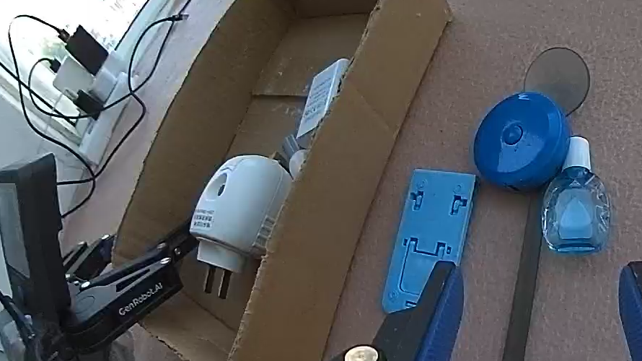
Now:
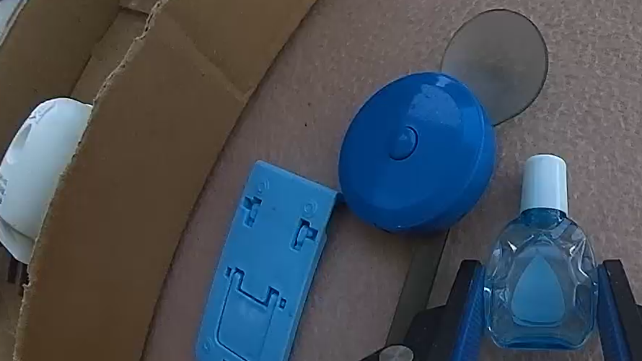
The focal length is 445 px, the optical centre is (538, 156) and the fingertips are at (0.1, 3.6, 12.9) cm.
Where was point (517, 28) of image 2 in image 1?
[566, 57]
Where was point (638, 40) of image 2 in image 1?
out of view
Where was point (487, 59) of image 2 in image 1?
[552, 81]
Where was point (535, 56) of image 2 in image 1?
[581, 72]
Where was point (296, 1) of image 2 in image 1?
[416, 68]
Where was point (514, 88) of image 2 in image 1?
[572, 93]
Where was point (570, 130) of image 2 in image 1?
[612, 112]
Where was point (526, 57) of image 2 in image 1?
[575, 74]
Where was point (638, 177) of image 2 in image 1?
out of view
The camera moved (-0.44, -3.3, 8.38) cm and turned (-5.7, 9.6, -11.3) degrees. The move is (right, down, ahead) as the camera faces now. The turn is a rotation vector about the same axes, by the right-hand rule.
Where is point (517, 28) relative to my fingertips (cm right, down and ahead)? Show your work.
In image 1: (566, 57)
Lens distortion: small
With the camera's turn undone = (566, 57) rotated by (5.7, -9.6, 11.3) degrees = (515, 10)
Parallax in y = 10 - 28 = -18 px
Pixels from centre = 10 - 156 = -146 px
Depth = (focal length * move down - pixels from centre * move ahead) / parallax = (445 * (-3.3) - (-146) * 8.38) / (-18) = (-1468.5 - (-1223.48)) / (-18) = -245.02 / (-18) = 13.6 cm
Right of the camera = (x - centre x) * depth / focal length = (517 - 538) * 13.6 / 445 = -0.6 cm
Down from the camera = (y - centre y) * depth / focal length = (28 - 156) * 13.6 / 445 = -3.9 cm
Offset = (right, down, depth) - fingertips = (-0.6, -3.9, 13.6) - (0.1, 3.6, 12.9) = (-0.7, -7.5, 0.7) cm
Between the fingers? no
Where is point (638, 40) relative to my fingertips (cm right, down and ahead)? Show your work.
In image 1: out of view, so can't triangulate
Depth: about 16.0 cm
Right of the camera: about 3.7 cm
Down from the camera: about -4.4 cm
Offset = (right, down, depth) - fingertips = (3.7, -4.4, 16.0) - (0.1, 3.6, 12.9) = (3.6, -8.0, 3.1) cm
Between the fingers? no
